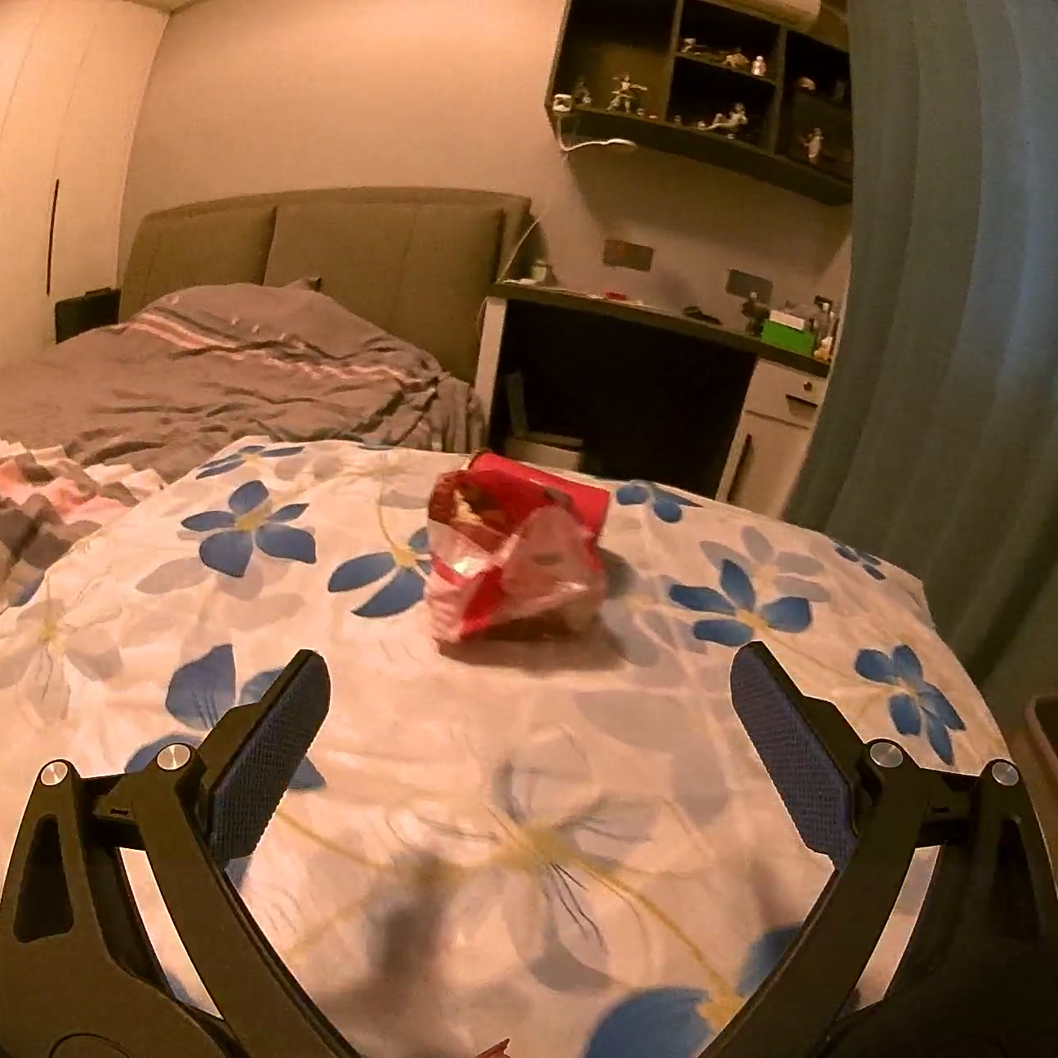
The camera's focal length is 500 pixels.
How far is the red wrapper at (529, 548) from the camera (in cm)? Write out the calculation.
True size ≈ 7.8 cm
Opposite edges: (429, 547), (597, 550)
Size in the image = √((597 - 429)² + (550 - 547)²) = 168 px
Distance = focal length · true size / size in the image = 500 · 7.8 / 168 = 23.2 cm
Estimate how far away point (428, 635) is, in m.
0.233
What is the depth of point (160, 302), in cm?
120.6
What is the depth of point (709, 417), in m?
1.400
